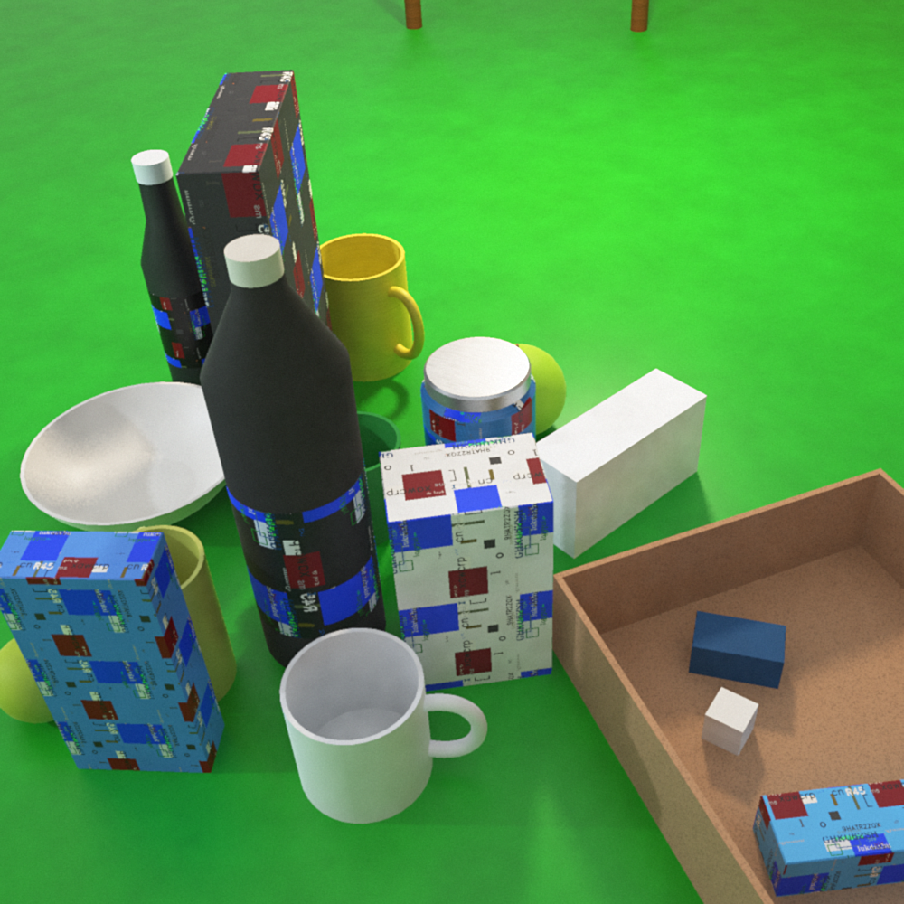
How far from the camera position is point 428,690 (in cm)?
71.5

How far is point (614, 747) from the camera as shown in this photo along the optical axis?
2.192 feet

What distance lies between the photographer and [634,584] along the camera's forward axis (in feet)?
2.370

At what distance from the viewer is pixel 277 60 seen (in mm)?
1702

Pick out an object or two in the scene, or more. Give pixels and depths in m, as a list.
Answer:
- bowl [126, 459]: 0.919 m
- box [472, 558]: 0.639 m

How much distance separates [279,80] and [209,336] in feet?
0.819

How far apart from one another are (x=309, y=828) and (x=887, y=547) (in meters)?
0.454

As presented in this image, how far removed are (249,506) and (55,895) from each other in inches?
10.00

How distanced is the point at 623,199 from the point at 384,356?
0.441m

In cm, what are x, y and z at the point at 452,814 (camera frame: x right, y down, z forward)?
(0.0, 22.3, 64.3)

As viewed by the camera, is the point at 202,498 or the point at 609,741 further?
the point at 202,498

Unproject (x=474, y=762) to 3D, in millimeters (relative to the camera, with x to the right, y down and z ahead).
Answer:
(14, 199, 671)

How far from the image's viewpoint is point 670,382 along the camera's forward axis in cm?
84.1

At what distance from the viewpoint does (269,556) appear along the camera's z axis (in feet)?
2.165

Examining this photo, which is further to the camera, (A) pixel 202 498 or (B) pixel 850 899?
(A) pixel 202 498

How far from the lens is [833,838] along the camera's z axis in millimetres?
577

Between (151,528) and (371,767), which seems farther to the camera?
(151,528)

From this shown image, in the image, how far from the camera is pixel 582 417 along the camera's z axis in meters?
0.813
